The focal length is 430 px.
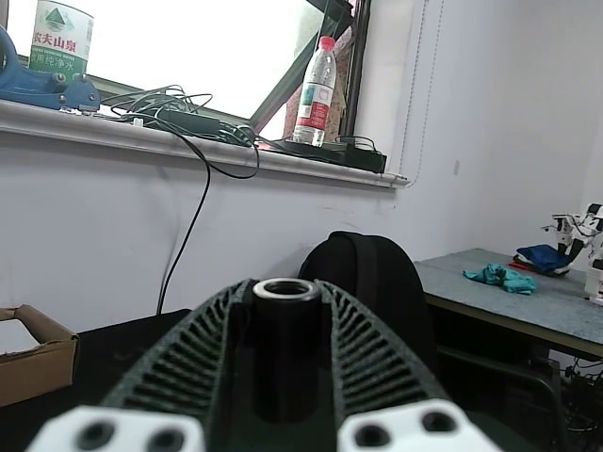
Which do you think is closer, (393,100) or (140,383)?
(140,383)

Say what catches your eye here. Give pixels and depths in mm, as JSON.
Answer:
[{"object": "black sleeve", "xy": [285, 358], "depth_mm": 120}, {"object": "windowsill", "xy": [112, 126], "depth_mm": 515}, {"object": "desk", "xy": [509, 301], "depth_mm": 1142}, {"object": "plastic bottle", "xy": [317, 79], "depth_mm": 814}, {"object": "teal cloth", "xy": [495, 275], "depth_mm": 1330}]

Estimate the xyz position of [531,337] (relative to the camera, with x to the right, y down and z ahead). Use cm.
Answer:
(54.0, 27.2, 98.7)

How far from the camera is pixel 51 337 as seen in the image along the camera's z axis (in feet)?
1.417

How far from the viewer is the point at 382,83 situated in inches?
43.90

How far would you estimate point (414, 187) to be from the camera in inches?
52.47

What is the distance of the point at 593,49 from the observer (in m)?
1.723

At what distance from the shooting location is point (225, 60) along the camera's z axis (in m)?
1.017

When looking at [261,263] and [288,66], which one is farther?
[288,66]

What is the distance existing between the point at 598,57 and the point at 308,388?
2.124 meters

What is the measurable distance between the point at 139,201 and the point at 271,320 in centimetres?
52.8

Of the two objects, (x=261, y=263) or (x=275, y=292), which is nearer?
(x=275, y=292)

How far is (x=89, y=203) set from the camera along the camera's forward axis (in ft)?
1.777

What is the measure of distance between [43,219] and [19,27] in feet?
0.765

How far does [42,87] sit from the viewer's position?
1.552 ft

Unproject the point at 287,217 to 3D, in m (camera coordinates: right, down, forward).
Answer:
(-0.018, -0.005, 0.862)

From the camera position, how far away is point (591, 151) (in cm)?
176.5

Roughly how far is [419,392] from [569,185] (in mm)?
2069
